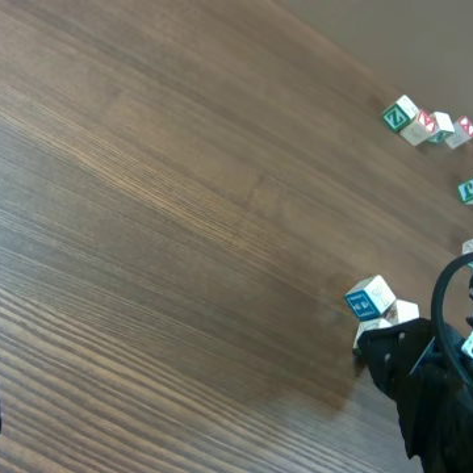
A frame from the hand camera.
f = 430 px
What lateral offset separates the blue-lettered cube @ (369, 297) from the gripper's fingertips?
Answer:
15.5 centimeters to the right
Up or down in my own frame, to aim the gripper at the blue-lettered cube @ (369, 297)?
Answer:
down
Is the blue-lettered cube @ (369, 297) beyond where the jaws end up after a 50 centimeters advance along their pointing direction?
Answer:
no
